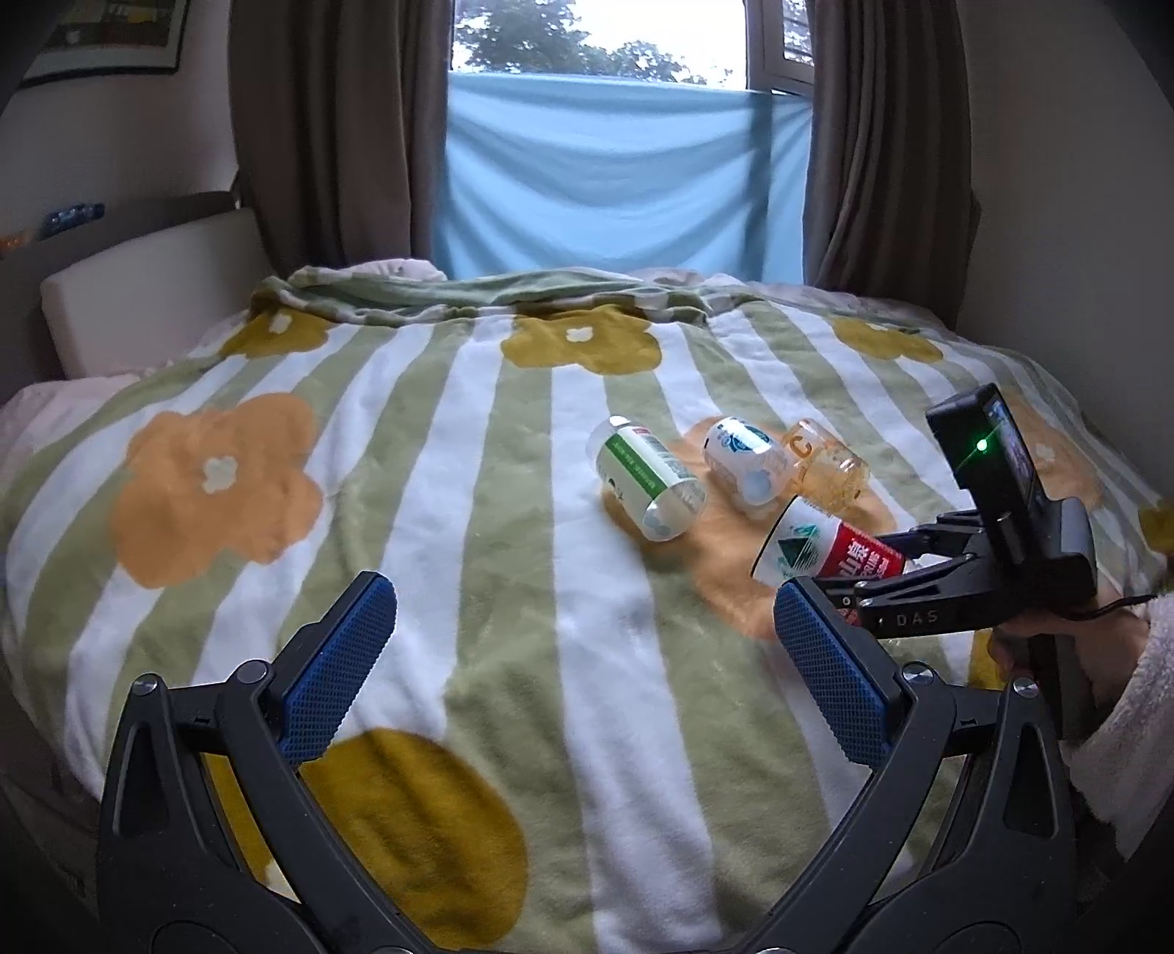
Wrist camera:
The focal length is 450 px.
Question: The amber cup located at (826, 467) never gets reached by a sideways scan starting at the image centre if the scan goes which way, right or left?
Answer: left

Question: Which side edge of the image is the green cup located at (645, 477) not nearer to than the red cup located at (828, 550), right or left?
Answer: right

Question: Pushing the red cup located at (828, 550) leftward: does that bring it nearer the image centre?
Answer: yes

